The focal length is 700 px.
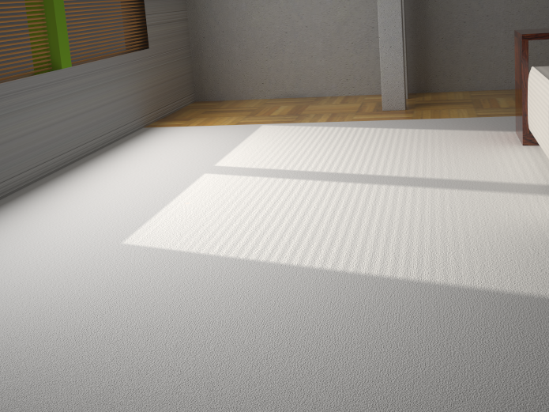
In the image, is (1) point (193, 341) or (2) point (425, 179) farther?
(2) point (425, 179)

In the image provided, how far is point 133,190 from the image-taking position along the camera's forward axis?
4.14 metres

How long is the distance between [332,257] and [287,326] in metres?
0.60

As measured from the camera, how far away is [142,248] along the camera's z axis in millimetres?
3179

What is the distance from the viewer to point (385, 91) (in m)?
5.97

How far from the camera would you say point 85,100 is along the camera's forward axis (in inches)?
201

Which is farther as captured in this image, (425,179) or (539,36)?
(539,36)

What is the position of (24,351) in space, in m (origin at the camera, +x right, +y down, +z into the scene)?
(-0.80, 0.46, 2.35)

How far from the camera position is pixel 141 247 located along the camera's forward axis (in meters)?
3.19

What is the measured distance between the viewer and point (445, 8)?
6.53 m

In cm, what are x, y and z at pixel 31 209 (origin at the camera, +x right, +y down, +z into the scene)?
(-134, 1, 392)

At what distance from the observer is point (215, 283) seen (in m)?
2.75

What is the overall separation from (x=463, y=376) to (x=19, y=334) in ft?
4.82

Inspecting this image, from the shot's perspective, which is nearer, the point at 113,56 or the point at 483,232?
the point at 483,232

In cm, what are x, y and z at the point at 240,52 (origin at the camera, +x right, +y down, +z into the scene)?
(-35, -158, 711)

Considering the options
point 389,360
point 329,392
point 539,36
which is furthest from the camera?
point 539,36

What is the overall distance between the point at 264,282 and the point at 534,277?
3.26 ft

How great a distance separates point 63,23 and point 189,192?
5.64 feet

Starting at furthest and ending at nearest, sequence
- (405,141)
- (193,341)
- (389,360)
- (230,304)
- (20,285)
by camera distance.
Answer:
(405,141)
(20,285)
(230,304)
(193,341)
(389,360)

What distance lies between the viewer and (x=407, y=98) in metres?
6.53

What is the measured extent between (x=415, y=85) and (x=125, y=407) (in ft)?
17.9

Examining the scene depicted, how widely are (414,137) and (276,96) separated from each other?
252 cm

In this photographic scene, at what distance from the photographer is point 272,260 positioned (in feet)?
9.59
